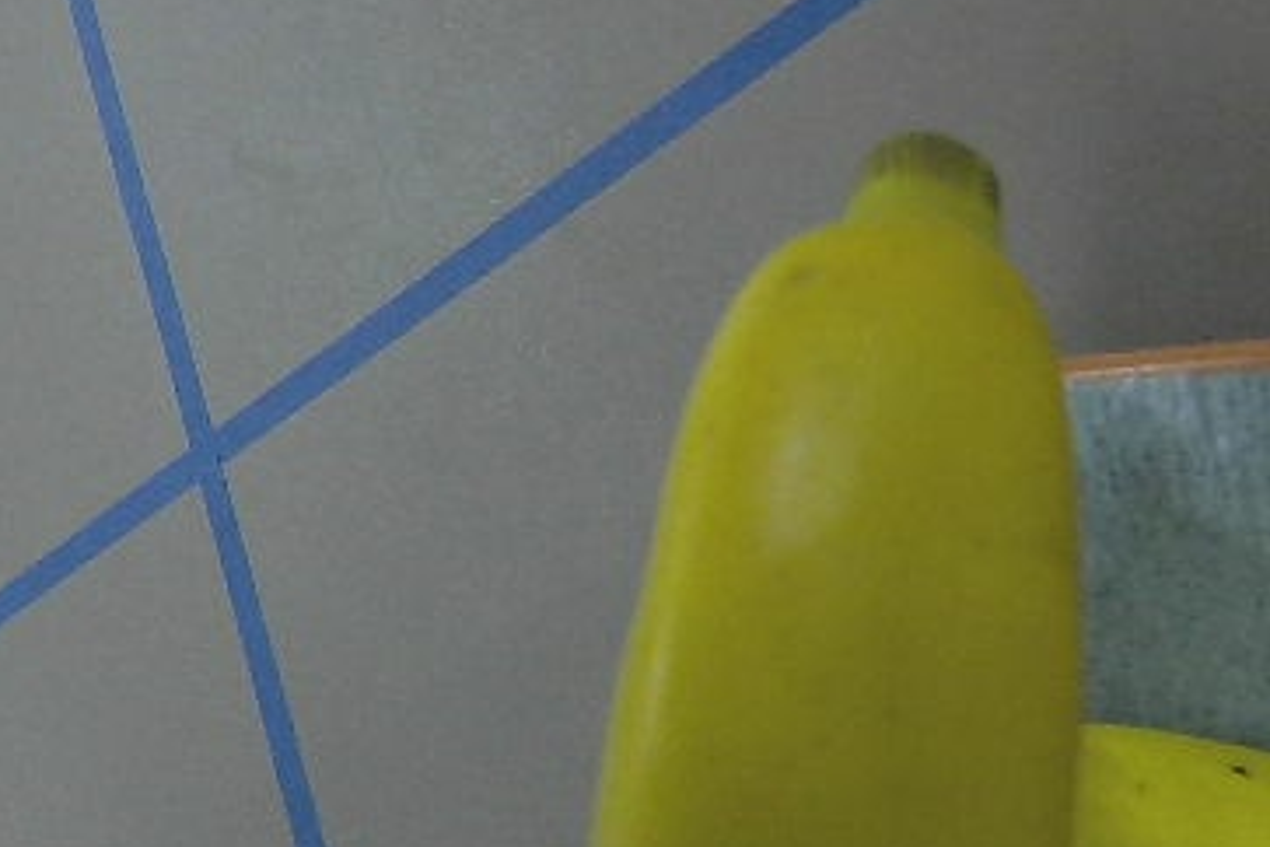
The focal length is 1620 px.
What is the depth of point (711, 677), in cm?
11.6
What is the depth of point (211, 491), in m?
0.446
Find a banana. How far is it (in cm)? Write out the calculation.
Position in the image: (834, 806)
Opposite edges: (645, 575), (1078, 612)
Size in the image = sqrt((1078 - 645)^2 + (612 - 575)^2) = 435 px
Physical size: about 3.2 cm
Depth = focal length * physical size / size in the image = 1620 * 3.2 / 435 = 11.9 cm
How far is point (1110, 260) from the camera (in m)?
0.306
